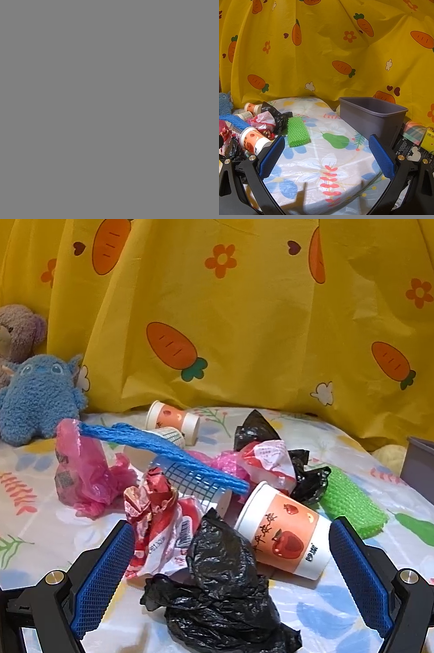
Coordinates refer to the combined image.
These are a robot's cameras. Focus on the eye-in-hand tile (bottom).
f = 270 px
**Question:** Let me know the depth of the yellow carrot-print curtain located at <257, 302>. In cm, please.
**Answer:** 47.9 centimetres

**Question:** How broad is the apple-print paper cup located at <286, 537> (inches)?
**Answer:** 2.3 inches

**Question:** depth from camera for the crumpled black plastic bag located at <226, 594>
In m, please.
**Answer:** 0.146 metres

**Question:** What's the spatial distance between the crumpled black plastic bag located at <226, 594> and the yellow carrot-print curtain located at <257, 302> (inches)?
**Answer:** 20.1 inches

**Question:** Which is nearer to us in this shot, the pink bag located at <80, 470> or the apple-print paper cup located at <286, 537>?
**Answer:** the apple-print paper cup

